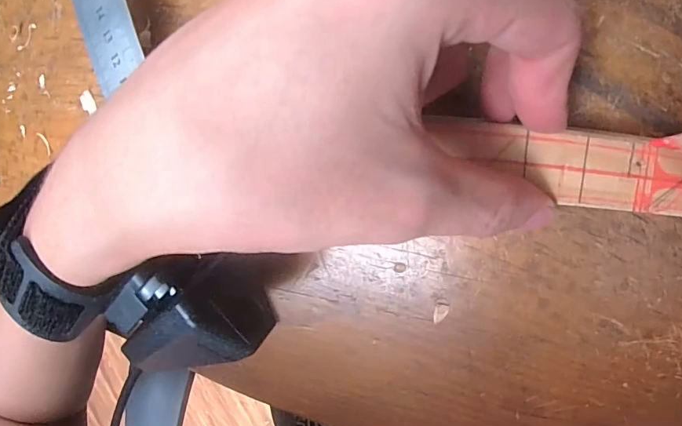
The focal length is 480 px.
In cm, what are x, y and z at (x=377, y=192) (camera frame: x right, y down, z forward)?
(0.7, -0.4, 9.9)

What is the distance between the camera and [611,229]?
5.62 inches

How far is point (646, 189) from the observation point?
0.125 metres

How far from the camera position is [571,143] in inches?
5.06

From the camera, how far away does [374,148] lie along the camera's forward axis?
0.094 m

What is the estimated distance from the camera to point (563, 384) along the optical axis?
16.4 centimetres

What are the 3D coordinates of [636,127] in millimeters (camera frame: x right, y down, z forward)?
(92, -30, 131)

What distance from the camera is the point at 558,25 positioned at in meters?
0.093

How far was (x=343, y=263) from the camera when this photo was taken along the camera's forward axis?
17.5cm

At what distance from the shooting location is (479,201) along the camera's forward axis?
0.376 ft

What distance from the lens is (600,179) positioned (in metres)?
0.129
